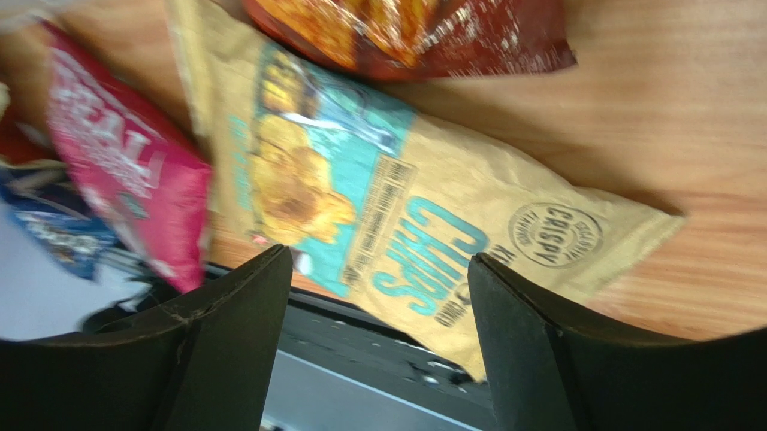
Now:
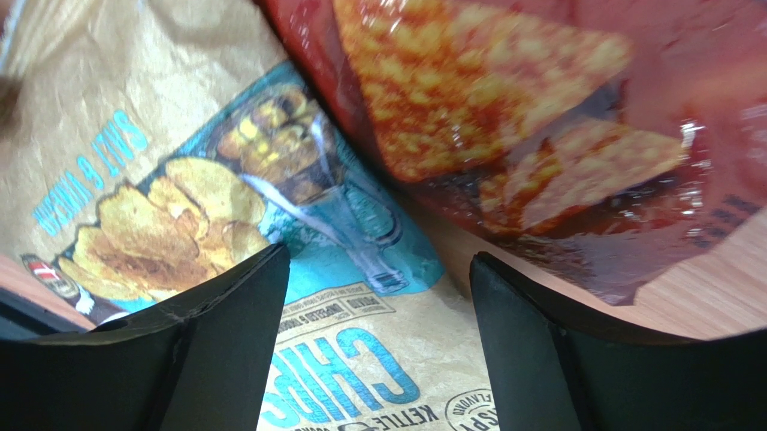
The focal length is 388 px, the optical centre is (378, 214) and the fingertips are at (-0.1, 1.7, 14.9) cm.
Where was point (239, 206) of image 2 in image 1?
[293, 136]
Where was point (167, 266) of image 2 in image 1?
[296, 202]
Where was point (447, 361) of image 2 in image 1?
[477, 192]
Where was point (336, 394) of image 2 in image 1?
[438, 264]
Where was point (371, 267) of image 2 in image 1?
[372, 136]
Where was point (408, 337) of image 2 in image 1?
[441, 185]
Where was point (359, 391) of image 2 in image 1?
[448, 253]
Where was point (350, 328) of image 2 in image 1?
[410, 201]
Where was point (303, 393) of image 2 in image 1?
[421, 275]
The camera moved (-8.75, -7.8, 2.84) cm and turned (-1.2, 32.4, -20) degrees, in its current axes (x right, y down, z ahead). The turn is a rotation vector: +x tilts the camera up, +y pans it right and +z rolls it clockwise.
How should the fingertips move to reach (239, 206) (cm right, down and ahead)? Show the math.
Same point in image 1: (293, 136)
Lens distortion: small
Without the rotation = (293, 136) rotated by (1.2, -32.4, 20) degrees = (51, 20)
Disparity in x = 51 - 239 = -188 px
Pixels from centre = 51 - 378 = -327 px
Depth = (focal length * move right - pixels from centre * move ahead) / disparity = (388 * (-8.75) - (-327) * 2.84) / (-188) = (-3395 - (-928.68)) / (-188) = -2466.32 / (-188) = 13.1 cm
Right of the camera = (x - centre x) * depth / focal length = (239 - 378) * 13.1 / 388 = -4.7 cm
Down from the camera = (y - centre y) * depth / focal length = (206 - 214) * 13.1 / 388 = -0.3 cm
From the fingertips = (right, down, depth) - fingertips = (-4.7, -0.3, 13.1) - (-0.1, 1.7, 14.9) = (-4.6, -2.0, -1.8) cm
Would the fingertips close on that exact spot? no
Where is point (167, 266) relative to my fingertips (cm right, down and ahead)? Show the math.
Same point in image 1: (296, 202)
Lens distortion: small
Without the rotation = (296, 202) rotated by (1.2, -32.4, 20) degrees = (21, 103)
Disparity in y = 103 - 266 = -163 px
Pixels from centre = 103 - 214 = -111 px
Depth = (focal length * move down - pixels from centre * move ahead) / disparity = (388 * (-7.8) - (-111) * 2.84) / (-163) = (-3026.4 - (-315.24)) / (-163) = -2711.16 / (-163) = 16.6 cm
Right of the camera = (x - centre x) * depth / focal length = (167 - 378) * 16.6 / 388 = -9.0 cm
Down from the camera = (y - centre y) * depth / focal length = (266 - 214) * 16.6 / 388 = 2.2 cm
From the fingertips = (right, down, depth) - fingertips = (-9.0, 2.2, 16.6) - (-0.1, 1.7, 14.9) = (-8.9, 0.5, 1.7) cm
Would the fingertips close on that exact spot? no
